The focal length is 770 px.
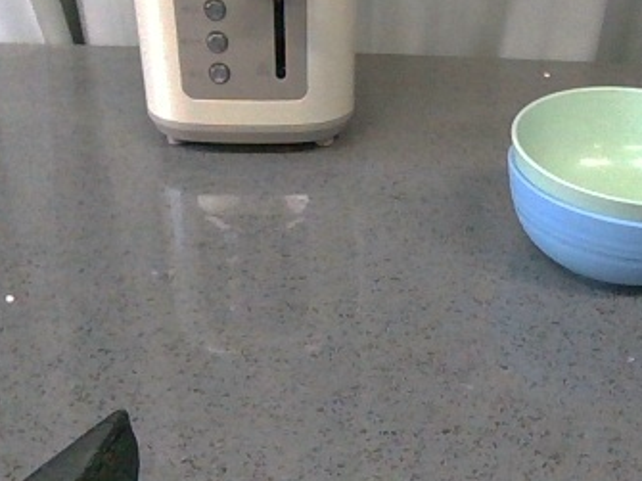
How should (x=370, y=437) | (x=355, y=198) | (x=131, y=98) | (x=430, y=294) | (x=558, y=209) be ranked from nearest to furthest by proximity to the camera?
(x=370, y=437)
(x=558, y=209)
(x=430, y=294)
(x=355, y=198)
(x=131, y=98)

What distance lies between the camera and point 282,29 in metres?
0.508

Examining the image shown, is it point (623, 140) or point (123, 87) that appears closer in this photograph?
point (623, 140)

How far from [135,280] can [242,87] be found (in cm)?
17.4

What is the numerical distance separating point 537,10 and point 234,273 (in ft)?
1.585

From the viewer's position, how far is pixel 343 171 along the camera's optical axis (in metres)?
0.537

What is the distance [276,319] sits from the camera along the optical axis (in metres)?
0.388

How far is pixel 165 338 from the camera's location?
37.4 cm

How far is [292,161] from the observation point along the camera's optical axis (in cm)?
55.2

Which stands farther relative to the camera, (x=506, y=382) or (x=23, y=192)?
(x=23, y=192)

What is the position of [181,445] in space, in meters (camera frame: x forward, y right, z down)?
(0.311, -0.056, 0.083)

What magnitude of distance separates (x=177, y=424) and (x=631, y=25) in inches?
26.37

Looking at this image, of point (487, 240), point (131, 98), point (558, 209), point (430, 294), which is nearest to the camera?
point (558, 209)

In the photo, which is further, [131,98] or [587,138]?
[131,98]

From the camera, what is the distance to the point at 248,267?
0.429 meters

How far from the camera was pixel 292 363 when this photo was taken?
1.172ft

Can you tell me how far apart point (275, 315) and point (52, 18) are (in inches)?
21.02

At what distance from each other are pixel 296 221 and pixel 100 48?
0.412 m

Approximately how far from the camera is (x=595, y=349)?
36.4 cm

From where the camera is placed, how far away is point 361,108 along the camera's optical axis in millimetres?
648

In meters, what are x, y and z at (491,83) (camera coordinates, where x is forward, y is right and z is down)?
(0.710, 0.159, -0.146)

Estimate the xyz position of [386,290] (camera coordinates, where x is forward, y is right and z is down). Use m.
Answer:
(0.410, 0.035, 0.027)

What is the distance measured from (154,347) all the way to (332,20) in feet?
0.851
